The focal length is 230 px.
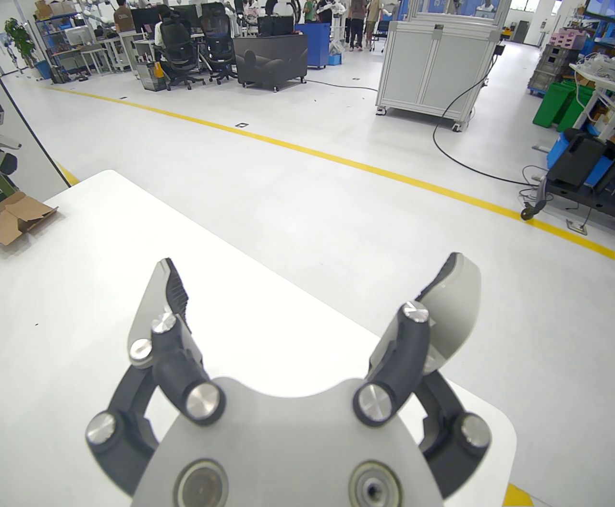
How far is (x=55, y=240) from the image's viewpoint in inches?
17.74

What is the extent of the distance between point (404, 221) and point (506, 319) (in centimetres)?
69.1

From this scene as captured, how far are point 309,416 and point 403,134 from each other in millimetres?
2588

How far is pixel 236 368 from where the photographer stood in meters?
0.292

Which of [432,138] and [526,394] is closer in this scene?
[526,394]

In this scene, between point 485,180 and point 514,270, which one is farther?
point 485,180

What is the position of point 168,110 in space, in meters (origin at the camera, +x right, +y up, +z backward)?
(-1.394, 1.364, -2.330)

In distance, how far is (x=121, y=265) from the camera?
0.409m

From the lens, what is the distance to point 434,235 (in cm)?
128.0

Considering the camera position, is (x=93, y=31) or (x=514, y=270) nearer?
(x=514, y=270)

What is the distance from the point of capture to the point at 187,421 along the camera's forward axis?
55 mm

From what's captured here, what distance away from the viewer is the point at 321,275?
3.612 feet

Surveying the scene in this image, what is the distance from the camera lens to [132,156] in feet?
5.844

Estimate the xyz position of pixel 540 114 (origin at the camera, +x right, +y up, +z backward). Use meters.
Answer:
(2.893, 1.521, -2.498)

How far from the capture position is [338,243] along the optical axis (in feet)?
4.072

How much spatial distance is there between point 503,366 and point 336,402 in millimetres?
1133

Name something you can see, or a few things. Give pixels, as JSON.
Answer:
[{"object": "carton", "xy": [22, 218]}]

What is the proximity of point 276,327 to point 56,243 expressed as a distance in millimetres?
500
